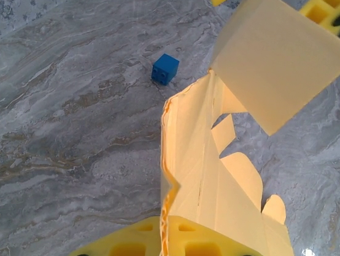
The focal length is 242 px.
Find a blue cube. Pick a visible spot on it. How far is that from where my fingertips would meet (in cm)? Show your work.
Where the fingertips would meet: at (164, 230), depth: about 9.3 cm
Blue cube: at (164, 69), depth: about 40.5 cm
Forward = object depth - fingertip depth = 40.5 - 9.3 = 31.2 cm
Right of the fingertips: about 0.4 cm
Down from the fingertips: about -15.4 cm
Straight-line distance = sqrt(forward^2 + right^2 + down^2) = sqrt(31.2^2 + 0.4^2 + (-15.4)^2) = 34.8 cm
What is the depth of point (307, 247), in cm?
31.5
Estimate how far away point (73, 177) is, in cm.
31.9
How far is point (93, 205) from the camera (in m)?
0.304
